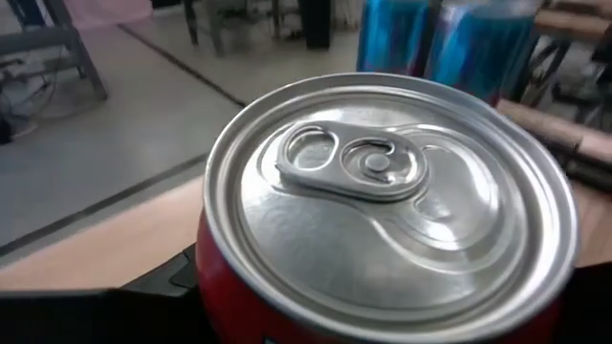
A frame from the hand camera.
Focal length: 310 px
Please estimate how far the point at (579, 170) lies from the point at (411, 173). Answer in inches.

22.1

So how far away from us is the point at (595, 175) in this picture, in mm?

468

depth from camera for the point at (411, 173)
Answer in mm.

79

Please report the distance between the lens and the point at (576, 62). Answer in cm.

199.3

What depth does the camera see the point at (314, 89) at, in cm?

10.3

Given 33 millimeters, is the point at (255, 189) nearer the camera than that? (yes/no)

no

